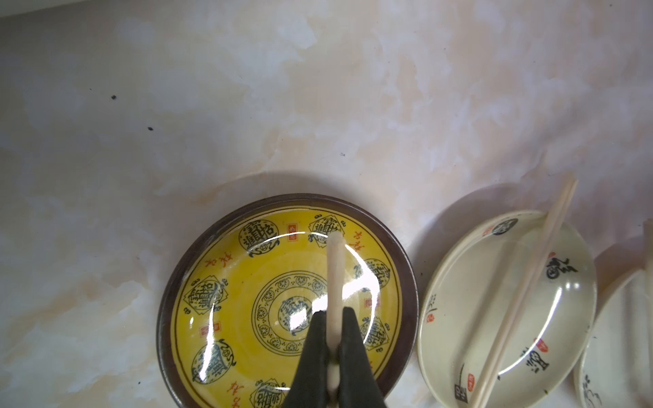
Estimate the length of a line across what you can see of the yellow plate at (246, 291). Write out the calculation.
Physical size ≈ 14.6 cm
Edge pixels: (159, 315), (415, 285)
Size in the image = √((415 - 159)² + (315 - 285)²) = 258 px
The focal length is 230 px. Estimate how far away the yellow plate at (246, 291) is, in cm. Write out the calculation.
Distance = focal length · physical size / size in the image = 230 · 14.6 / 258 = 13.0 cm
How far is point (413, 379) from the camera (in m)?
0.176
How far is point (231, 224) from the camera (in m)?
0.120
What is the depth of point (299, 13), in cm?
12.9
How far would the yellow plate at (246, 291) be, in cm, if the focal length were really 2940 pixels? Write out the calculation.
Distance = focal length · physical size / size in the image = 2940 · 14.6 / 258 = 166.4 cm
